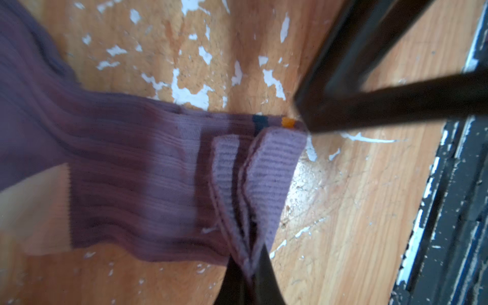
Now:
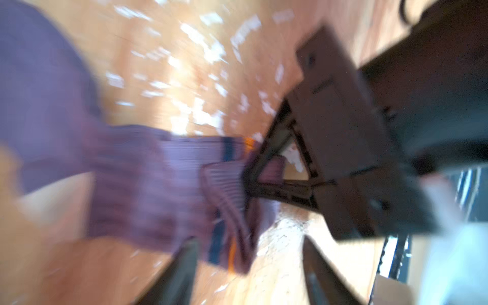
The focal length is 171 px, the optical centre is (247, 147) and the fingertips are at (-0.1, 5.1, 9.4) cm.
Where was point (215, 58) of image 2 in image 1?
[191, 7]
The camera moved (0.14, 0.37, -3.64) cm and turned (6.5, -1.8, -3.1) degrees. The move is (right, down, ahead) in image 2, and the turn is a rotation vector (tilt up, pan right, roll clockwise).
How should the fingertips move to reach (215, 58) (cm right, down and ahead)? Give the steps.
In image 1: (191, 7)
Lens distortion: small
With the camera's turn undone = (191, 7) rotated by (-6.5, 1.8, 3.1) degrees = (208, 35)
Parallax in y = 35 - 58 = -23 px
Pixels from centre = 35 - 147 = -112 px
Depth = (focal length × move down - pixels from centre × move ahead) / parallax = (171 × 0.37 - (-112) × (-3.64)) / (-23) = (63.27 - 407.68) / (-23) = -344.41 / (-23) = 15.0 cm
Right of the camera ≈ -2.9 cm
Down from the camera ≈ -7.3 cm
From the fingertips = (right, down, depth) - fingertips = (-2.9, -7.3, 15.0) - (-0.1, 5.1, 9.4) = (-2.8, -12.4, 5.6) cm
If I closed now, would that point be between the fingertips? no
